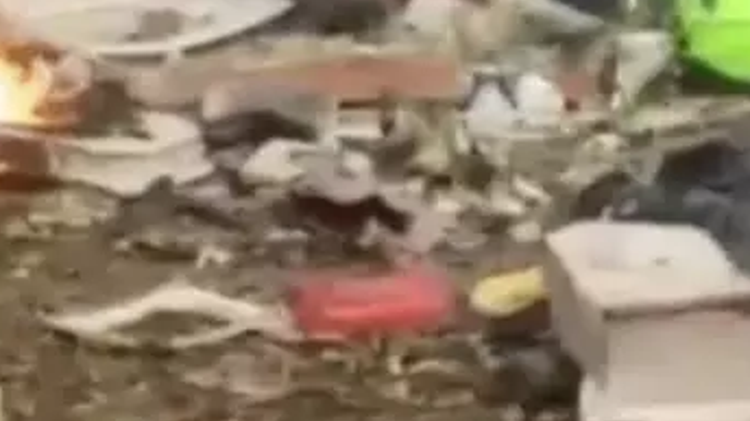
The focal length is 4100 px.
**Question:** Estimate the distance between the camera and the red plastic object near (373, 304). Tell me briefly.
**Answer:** Somewhere near 4.9 m.

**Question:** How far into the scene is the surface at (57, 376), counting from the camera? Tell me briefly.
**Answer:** Its depth is about 4.9 m.

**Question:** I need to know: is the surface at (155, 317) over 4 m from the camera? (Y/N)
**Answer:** Y

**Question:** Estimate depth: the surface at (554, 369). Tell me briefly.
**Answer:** About 4.9 m.

